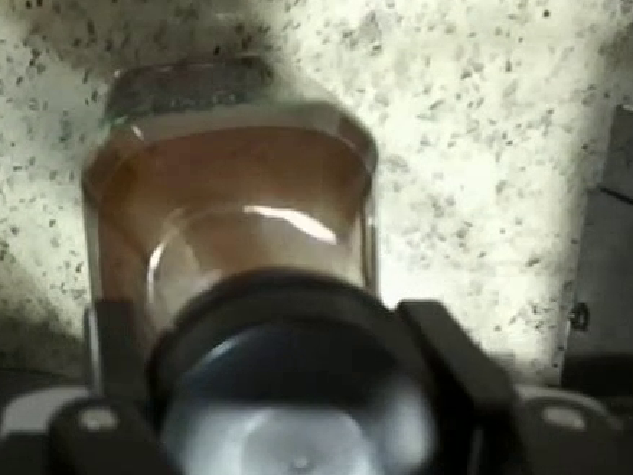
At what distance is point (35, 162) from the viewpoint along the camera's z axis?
13.22 inches

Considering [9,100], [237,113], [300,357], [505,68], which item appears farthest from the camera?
[505,68]

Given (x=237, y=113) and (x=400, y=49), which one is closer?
(x=237, y=113)

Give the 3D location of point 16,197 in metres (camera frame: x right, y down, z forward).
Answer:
(-0.098, -0.014, 0.337)

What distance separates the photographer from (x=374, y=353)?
0.486 ft

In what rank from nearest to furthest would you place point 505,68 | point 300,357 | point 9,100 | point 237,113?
1. point 300,357
2. point 237,113
3. point 9,100
4. point 505,68

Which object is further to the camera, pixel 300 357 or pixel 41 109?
pixel 41 109

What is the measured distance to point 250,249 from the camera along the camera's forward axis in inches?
7.18

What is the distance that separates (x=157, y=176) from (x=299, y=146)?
29mm

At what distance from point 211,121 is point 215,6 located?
12.3 cm

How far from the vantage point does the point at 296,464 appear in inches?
5.83

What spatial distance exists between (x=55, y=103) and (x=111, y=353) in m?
0.204

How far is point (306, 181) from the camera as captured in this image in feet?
0.683

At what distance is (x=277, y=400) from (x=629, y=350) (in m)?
0.204

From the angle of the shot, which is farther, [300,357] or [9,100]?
[9,100]

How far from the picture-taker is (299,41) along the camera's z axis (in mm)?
343

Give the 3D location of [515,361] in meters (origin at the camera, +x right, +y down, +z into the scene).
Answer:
(0.066, 0.043, 0.385)

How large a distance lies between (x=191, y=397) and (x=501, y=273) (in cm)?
24.3

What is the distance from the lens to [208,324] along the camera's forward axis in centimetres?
14.9

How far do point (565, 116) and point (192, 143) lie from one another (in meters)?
0.183

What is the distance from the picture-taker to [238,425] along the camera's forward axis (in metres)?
0.146

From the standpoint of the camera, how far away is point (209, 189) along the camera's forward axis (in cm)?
20.5

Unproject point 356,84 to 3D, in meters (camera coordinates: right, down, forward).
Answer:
(0.012, -0.049, 0.350)
